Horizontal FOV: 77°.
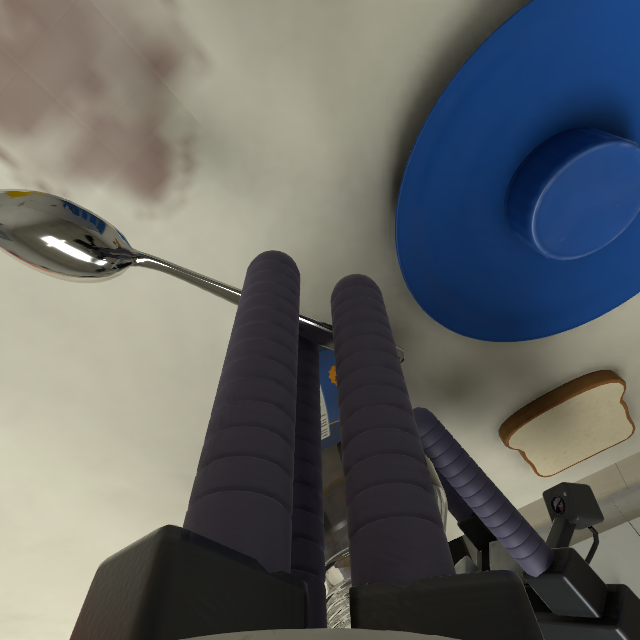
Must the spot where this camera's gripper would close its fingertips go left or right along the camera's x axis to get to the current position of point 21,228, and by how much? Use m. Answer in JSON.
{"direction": "left", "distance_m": 0.079}

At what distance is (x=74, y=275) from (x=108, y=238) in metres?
0.016

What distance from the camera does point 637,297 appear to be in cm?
29.7

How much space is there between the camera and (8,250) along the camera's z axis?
117 mm

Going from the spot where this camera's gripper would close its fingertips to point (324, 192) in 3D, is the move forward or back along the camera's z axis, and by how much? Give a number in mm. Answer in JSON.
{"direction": "forward", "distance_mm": 75}

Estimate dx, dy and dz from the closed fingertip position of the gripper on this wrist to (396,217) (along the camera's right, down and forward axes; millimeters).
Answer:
(44, -44, 68)

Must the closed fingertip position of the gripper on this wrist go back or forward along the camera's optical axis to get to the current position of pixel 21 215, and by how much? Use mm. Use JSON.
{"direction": "back", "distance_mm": 28}

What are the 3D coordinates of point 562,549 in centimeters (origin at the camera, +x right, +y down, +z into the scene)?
(11.5, 10.9, 19.2)

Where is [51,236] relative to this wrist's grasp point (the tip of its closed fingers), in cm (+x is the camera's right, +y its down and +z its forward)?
(-7.2, -1.5, -2.7)

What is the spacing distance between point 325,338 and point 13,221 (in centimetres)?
9.5

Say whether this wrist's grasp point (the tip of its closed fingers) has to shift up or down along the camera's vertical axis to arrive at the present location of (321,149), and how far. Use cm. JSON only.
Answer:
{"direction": "up", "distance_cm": 7.7}

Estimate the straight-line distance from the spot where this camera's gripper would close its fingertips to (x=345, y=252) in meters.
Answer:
0.105

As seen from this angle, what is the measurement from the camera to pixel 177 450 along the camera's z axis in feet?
1.052

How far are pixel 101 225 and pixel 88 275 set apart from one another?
0.053 feet

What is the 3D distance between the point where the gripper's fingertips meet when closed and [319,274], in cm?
10.6

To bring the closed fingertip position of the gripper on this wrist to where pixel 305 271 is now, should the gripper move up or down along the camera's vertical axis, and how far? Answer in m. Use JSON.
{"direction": "up", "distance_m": 0.020}

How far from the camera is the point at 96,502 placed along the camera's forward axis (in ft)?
1.131

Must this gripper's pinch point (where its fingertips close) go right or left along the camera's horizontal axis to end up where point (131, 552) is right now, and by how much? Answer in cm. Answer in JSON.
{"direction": "left", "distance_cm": 1.9}

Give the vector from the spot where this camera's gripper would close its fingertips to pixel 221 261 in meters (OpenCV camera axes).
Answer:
(-0.052, -0.025, 0.090)

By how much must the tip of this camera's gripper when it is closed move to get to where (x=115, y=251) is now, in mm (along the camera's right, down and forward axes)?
(-58, -12, -19)
